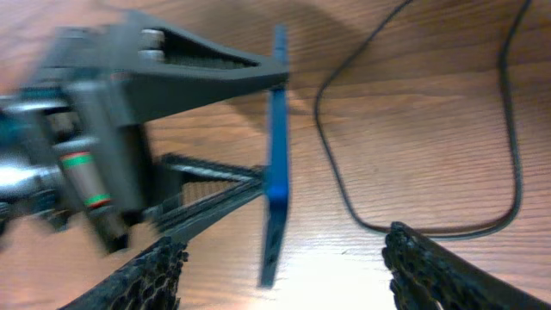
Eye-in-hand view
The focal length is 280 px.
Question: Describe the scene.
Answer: A black robotic gripper holds a slim blue object upright between its fingers. A dark cable curves across the wooden surface behind it. Two blurry black shapes poke in at the bottom edge.

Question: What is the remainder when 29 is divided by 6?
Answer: The remainder is 5.

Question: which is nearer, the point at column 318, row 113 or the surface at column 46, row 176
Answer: the surface at column 46, row 176

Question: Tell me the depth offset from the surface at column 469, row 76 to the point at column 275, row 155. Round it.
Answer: -0.15 m

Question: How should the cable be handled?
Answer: Gently, without kinking or pulling it.

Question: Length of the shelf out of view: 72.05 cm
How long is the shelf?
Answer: 72.05 cm

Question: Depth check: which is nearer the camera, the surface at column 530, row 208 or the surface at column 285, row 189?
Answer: the surface at column 285, row 189

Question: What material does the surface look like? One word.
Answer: Wood

